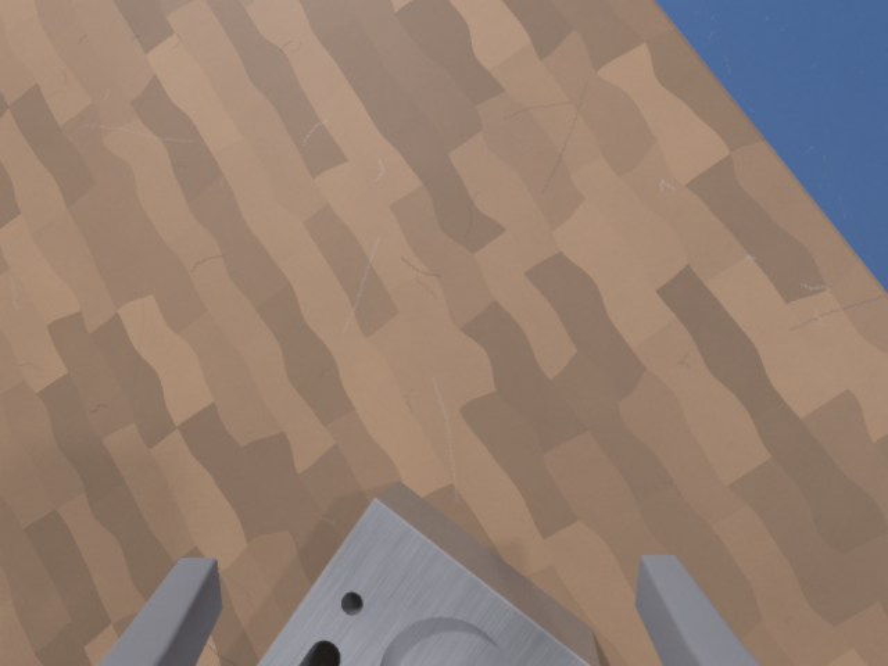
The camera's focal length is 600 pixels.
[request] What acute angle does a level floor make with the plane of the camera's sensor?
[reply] 10 degrees
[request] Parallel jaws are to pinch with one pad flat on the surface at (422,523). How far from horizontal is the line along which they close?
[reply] 0 degrees
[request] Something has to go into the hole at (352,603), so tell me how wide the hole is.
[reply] 0.6 cm
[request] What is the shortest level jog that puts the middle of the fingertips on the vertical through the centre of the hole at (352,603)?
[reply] 2.9 cm
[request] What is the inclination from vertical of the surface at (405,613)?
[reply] 90 degrees
